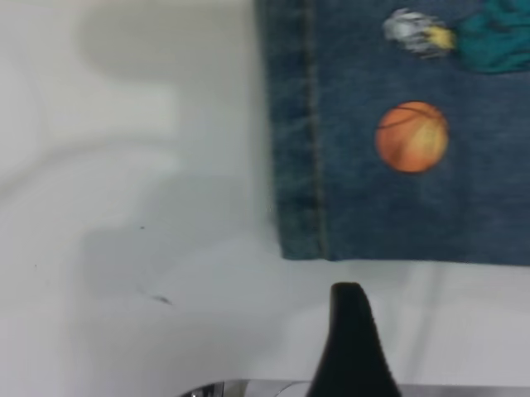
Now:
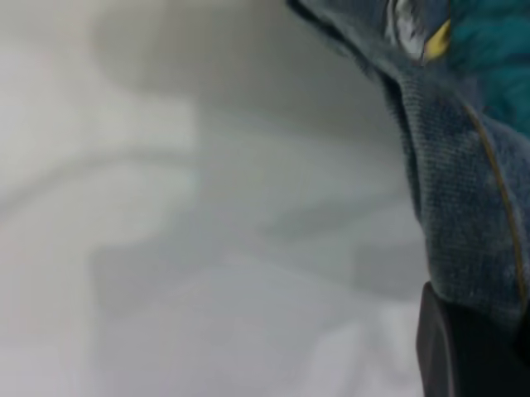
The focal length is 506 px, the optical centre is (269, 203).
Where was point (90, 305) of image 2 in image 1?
[91, 188]
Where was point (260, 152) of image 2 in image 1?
[252, 42]
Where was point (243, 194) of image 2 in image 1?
[235, 83]
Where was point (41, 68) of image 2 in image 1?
out of view
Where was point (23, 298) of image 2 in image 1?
[26, 179]
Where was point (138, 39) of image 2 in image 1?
out of view
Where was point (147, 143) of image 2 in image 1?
[145, 28]
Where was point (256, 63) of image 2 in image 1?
out of view
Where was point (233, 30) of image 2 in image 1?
out of view
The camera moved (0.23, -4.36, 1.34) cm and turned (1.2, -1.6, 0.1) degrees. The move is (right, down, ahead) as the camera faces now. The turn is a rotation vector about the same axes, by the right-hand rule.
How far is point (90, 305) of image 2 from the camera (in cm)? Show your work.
Match in image 1: (91, 188)
Lens distortion: small
Without the rotation = (91, 188) rotated by (-1.2, 1.6, -0.1) degrees = (107, 199)
Disparity in y = 199 - 305 = -106 px
Pixels from centre = 199 - 203 = -4 px
Depth = (focal length * move down - pixels from centre * move ahead) / disparity = (506 * (-4.36) - (-4) * 1.34) / (-106) = (-2206.16 - (-5.36)) / (-106) = -2200.8 / (-106) = 20.8 cm
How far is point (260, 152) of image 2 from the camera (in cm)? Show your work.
Match in image 1: (252, 42)
Lens distortion: small
Without the rotation = (252, 42) rotated by (-1.2, 1.6, -0.1) degrees = (266, 54)
Disparity in y = 54 - 152 = -98 px
Pixels from centre = 54 - 203 = -149 px
Depth = (focal length * move down - pixels from centre * move ahead) / disparity = (506 * (-4.36) - (-149) * 1.34) / (-98) = (-2206.16 - (-199.66)) / (-98) = -2006.5 / (-98) = 20.5 cm
